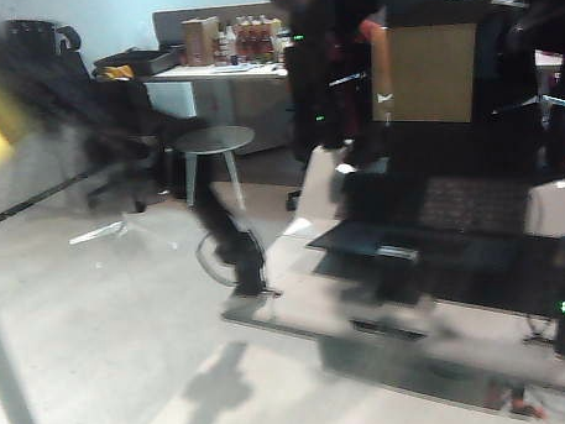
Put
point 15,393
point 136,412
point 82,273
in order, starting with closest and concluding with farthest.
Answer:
1. point 15,393
2. point 136,412
3. point 82,273

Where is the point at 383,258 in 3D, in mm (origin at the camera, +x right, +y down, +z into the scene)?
(193, 90, 1080)

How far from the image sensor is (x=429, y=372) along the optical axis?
3.221 ft

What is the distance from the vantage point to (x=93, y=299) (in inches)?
105.57

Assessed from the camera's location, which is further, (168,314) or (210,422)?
(168,314)

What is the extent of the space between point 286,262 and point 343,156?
1.332ft

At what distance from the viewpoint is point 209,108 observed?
4.085 m

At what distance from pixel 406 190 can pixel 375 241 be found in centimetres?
20.8

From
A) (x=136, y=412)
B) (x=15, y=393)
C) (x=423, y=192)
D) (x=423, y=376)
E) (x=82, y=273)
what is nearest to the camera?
(x=15, y=393)

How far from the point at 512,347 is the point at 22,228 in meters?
3.318

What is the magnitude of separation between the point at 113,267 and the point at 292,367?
216.2cm

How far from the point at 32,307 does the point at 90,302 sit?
29.2 cm

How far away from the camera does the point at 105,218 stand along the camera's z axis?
3594mm

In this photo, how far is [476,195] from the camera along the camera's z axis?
1.353 m

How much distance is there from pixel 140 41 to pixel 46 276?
1.950 meters

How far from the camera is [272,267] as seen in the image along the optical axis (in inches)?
50.92

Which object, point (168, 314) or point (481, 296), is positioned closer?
point (481, 296)

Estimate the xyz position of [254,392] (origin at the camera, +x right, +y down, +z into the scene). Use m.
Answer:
(-0.049, 0.315, 0.966)

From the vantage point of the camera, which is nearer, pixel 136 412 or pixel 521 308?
pixel 521 308

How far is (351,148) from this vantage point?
5.220 ft

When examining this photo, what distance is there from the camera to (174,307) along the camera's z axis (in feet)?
8.382

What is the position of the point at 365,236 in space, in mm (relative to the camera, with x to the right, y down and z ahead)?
(190, 57, 1298)

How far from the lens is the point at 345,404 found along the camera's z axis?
925 mm
